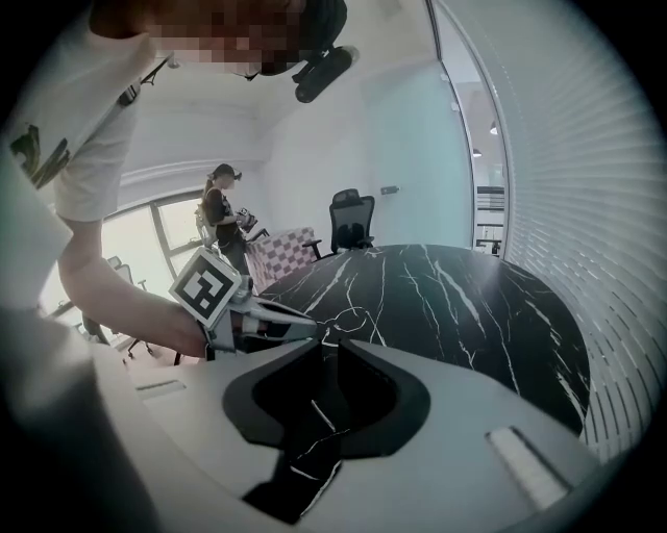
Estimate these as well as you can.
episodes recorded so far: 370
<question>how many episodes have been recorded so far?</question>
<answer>370 episodes</answer>
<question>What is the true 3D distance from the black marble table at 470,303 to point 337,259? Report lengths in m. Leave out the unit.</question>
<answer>0.49</answer>
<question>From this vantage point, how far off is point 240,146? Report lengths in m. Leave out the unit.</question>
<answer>2.09</answer>
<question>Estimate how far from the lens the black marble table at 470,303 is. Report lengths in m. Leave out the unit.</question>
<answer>0.25</answer>
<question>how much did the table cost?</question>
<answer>can't tell the price from a photo.</answer>
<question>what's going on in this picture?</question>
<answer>it's a fisheye view of a bright office-like room where someone leans in close holding a gripper with a black and white marker by a dark table, while another person in a cap stands in the background.</answer>
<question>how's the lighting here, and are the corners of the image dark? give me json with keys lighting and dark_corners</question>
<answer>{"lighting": "bright", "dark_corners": true}</answer>
